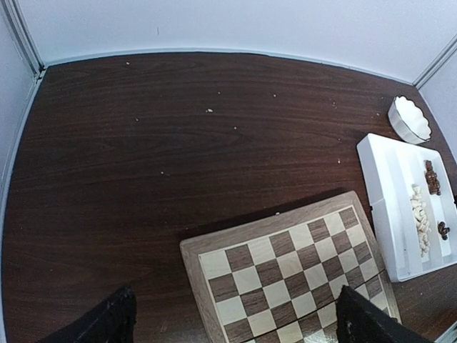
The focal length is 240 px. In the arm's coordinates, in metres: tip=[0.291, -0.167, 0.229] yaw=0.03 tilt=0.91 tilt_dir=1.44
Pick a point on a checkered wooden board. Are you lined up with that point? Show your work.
Checkered wooden board: pixel (273, 284)
Spot straight below the gripper: (204, 294)
Error right in the image ≈ 0.086 m
Error up in the image ≈ 0.014 m
Image right, in the arm's axes = (cos(yaw), sin(yaw)) = (cos(0.03), sin(0.03)) = (1.000, 0.030)
Image up, in the arm's axes = (-sin(yaw), cos(yaw)) = (-0.030, 1.000)
Move = error right * image right + error up * image up = 0.086 * (1.000, 0.030) + 0.014 * (-0.030, 1.000) = (0.086, 0.017) m
New position = tip + move = (0.291, -0.167) + (0.086, 0.017) = (0.377, -0.150) m
Distance to move = sqrt(0.086^2 + 0.017^2) = 0.088 m
Lined up (within 0.02 m)? 0.088 >= 0.02, so no
